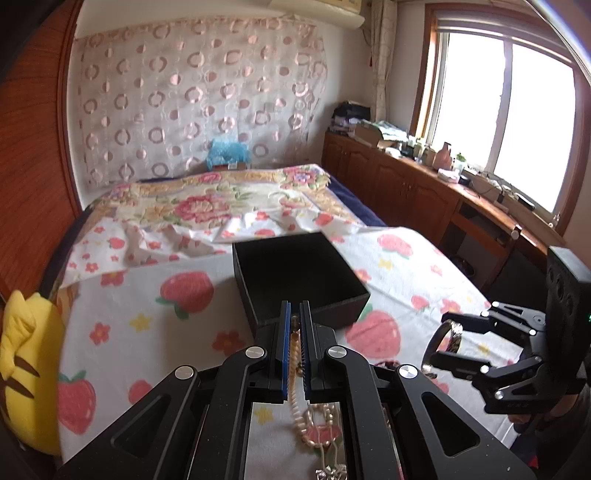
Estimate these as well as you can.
Question: Now find how far the surface at (405, 292) is from the surface at (319, 420).
Answer: About 23 cm

Question: Under 41 cm from the camera, the surface at (405, 292)?
Answer: Yes

Question: how far the surface at (234, 285) from the surface at (443, 356)
Answer: About 26 cm

Question: Please estimate how far the surface at (382, 219) lies from the surface at (418, 157).
Answer: About 62 cm

Question: the surface at (255, 187) further than 61 cm from cam
Answer: Yes

Question: depth from camera for the surface at (382, 219)
Answer: About 166 cm

